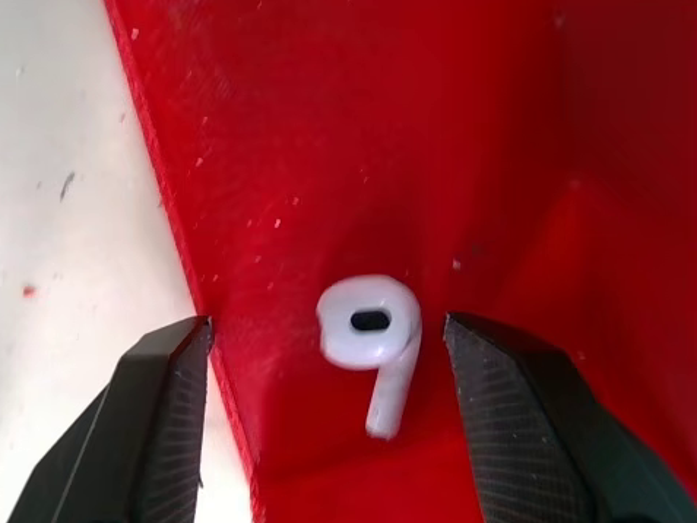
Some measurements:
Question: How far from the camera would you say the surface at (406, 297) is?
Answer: about 107 mm

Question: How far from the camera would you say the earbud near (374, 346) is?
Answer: about 103 mm

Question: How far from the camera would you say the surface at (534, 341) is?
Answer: about 81 mm

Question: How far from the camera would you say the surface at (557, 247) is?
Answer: about 110 mm

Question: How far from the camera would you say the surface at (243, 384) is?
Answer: about 109 mm

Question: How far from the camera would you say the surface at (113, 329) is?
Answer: about 111 mm

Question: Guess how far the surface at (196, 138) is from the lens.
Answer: about 99 mm

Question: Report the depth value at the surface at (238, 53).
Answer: about 97 mm

